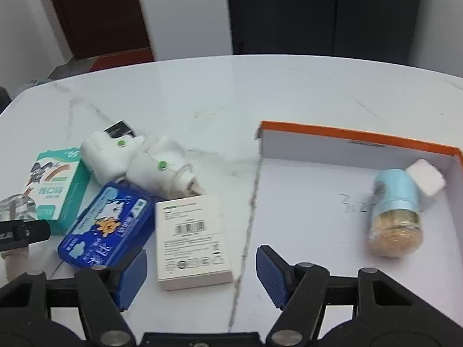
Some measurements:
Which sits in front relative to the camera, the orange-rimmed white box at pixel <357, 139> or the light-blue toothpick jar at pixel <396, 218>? Looks like the light-blue toothpick jar.
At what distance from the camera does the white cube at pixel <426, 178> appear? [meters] Around 0.23 m.
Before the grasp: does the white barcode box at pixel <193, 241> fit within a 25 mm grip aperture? No.
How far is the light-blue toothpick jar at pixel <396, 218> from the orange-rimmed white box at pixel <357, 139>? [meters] I get 0.09 m.
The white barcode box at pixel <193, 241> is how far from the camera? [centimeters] The camera is 23 cm from the white barcode box at pixel <193, 241>.
